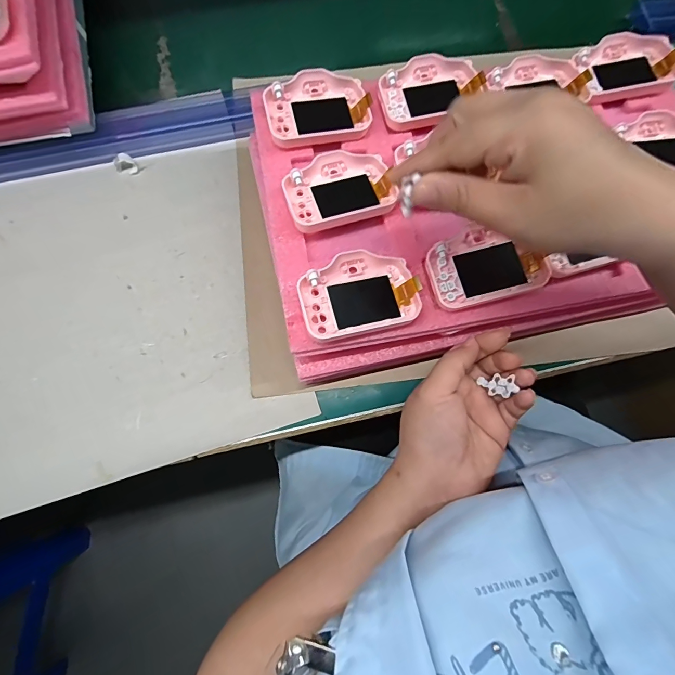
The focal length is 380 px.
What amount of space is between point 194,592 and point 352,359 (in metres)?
1.258

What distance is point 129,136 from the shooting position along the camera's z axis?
39.0cm

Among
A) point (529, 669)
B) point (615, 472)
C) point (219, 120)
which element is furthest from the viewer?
point (219, 120)

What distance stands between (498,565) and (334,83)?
364 mm

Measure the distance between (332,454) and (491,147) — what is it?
0.377m

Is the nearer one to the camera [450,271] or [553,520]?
[553,520]

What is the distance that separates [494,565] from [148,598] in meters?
1.265

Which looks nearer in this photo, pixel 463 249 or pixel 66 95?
pixel 463 249

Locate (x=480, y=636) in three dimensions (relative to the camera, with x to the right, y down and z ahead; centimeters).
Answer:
(6.5, 13.6, 17.2)

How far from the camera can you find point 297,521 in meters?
0.469

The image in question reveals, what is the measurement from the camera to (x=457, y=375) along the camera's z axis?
26.7 cm

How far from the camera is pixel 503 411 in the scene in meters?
0.286

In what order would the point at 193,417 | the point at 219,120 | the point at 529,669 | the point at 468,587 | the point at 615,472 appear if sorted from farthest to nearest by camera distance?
the point at 219,120, the point at 193,417, the point at 615,472, the point at 468,587, the point at 529,669

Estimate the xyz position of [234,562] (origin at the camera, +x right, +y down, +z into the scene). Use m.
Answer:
(-0.340, 0.746, 1.255)

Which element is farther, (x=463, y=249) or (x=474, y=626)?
(x=463, y=249)

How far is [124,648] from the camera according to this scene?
1.054m

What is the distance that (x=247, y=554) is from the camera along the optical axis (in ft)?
4.182

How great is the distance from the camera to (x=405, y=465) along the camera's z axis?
25.7 centimetres

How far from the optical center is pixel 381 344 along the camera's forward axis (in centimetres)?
28.3

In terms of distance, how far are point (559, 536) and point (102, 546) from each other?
3.825 ft

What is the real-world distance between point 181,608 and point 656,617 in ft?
4.476

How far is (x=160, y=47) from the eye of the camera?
0.441m

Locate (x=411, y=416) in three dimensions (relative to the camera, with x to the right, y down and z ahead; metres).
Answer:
(0.052, 0.056, 0.268)
